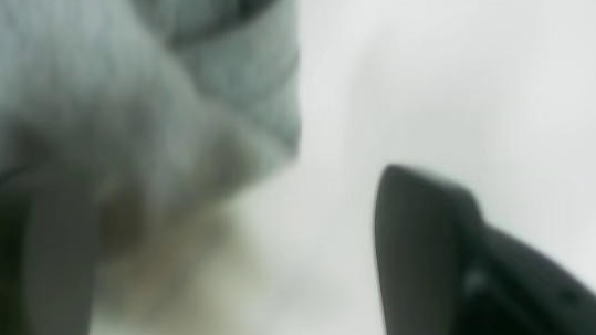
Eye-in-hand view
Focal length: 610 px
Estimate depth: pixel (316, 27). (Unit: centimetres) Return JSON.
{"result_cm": 20.7}
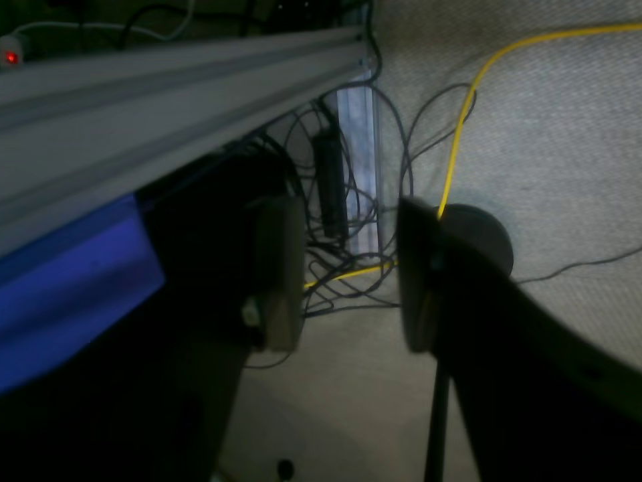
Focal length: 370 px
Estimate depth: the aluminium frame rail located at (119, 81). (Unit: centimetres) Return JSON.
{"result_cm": 16.1}
